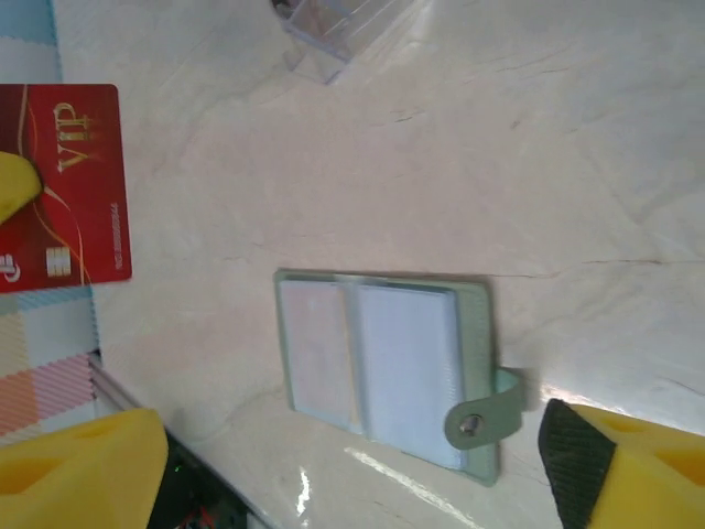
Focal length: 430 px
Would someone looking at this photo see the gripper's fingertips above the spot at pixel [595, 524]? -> Yes
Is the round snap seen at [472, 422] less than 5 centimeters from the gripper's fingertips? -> No
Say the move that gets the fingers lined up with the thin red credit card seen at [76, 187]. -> Left: 11.2 centimeters and up: 2.4 centimeters
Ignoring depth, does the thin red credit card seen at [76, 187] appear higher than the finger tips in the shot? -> Yes
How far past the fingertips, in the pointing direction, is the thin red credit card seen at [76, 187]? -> Around 10.2 centimeters
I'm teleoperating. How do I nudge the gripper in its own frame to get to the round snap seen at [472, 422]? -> Right: 5.1 centimeters, down: 6.7 centimeters and forward: 6.6 centimeters
